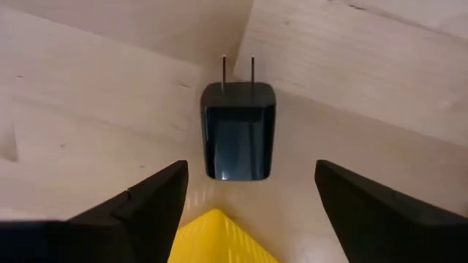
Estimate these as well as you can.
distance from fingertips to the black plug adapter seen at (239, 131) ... 0.022 m
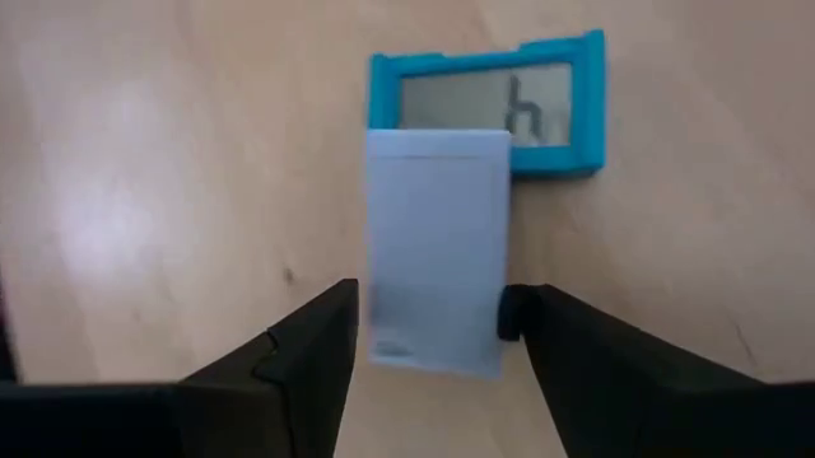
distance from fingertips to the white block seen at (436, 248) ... 0.014 m
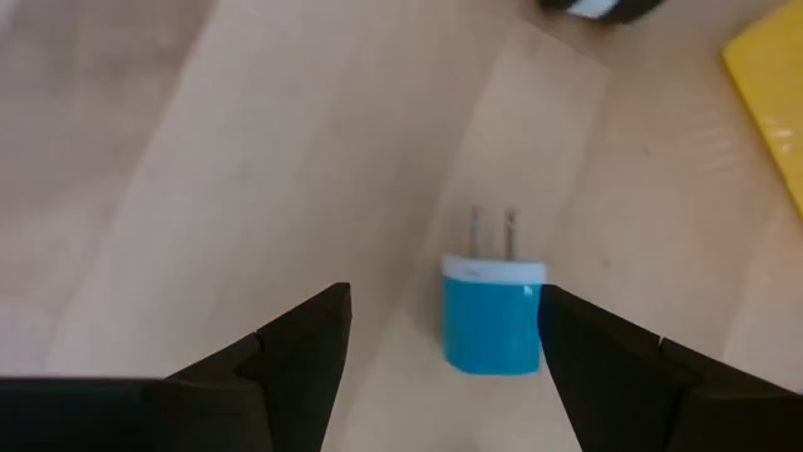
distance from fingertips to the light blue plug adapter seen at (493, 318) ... 0.020 m
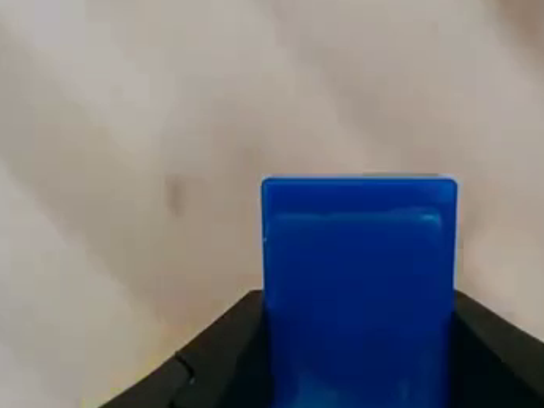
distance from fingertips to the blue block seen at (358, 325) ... 0.019 m
